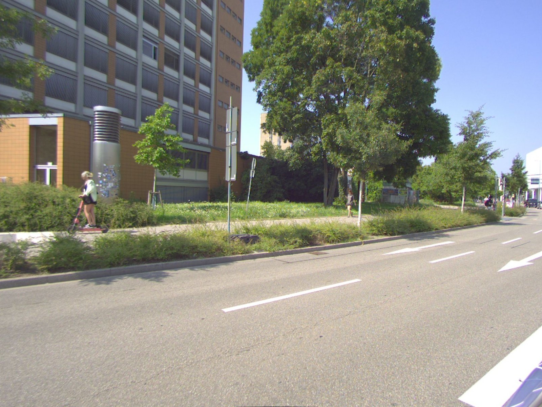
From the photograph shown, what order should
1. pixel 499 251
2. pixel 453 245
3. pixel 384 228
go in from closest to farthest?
pixel 499 251
pixel 453 245
pixel 384 228

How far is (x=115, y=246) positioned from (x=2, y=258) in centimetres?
183

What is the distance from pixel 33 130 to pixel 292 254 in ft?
58.3

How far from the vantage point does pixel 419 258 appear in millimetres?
8503

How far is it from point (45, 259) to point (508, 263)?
9.95m

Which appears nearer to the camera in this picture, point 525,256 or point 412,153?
point 525,256

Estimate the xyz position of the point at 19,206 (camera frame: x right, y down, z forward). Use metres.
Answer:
(-7.94, 0.07, 10.78)

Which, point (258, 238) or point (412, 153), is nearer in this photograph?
point (258, 238)

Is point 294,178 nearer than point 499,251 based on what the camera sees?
No

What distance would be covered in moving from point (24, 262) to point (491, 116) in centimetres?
2282

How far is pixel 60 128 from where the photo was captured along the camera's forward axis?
18.0 m

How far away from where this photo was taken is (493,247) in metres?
10.6

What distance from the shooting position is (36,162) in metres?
19.2

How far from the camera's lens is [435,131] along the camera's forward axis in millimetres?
23777

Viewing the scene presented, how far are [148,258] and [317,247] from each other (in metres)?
4.81

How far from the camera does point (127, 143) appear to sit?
2139 cm

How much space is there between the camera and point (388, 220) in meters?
13.7

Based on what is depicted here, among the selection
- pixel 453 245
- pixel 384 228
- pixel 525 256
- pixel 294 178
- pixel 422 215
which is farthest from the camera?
pixel 294 178

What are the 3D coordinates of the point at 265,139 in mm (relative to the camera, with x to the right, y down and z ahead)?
(-985, -12009, 65613)

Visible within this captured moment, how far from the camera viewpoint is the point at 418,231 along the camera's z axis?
1445cm

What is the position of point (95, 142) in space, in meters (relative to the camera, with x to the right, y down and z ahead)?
(-6.45, -2.13, 12.46)

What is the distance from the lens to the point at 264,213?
1774 centimetres

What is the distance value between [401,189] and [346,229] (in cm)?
2728
